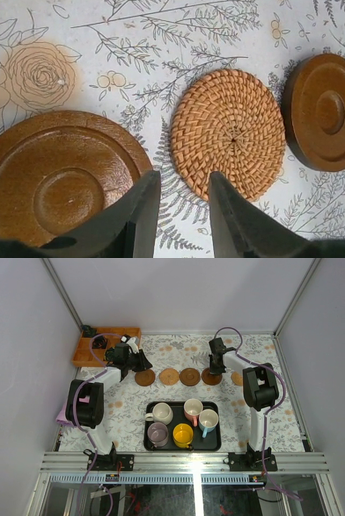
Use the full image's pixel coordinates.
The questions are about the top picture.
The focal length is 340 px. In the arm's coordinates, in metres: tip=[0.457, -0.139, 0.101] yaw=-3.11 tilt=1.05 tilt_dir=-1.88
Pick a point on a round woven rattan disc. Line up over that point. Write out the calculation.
Round woven rattan disc: at (229, 133)
Spot straight below the gripper: (121, 170)
Gap right in the picture ≈ 0.085 m
Gap up in the picture ≈ 0.027 m
Picture right, in the arm's axes = (cos(yaw), sin(yaw)) = (cos(-3.11), sin(-3.11)) = (-1.000, -0.032)
Picture up, in the arm's axes = (-sin(yaw), cos(yaw)) = (0.032, -1.000)
Move = gap right × picture right + gap up × picture up = 0.085 × (-1.000, -0.032) + 0.027 × (0.032, -1.000) = (-0.084, -0.030) m
New position = tip + move = (0.457, -0.139) + (-0.084, -0.030) = (0.373, -0.169) m
Distance to move = √((-0.084)² + (-0.030)²) = 0.089 m
Lined up before moving (within 0.02 m)? 0.089 ≥ 0.02, so no
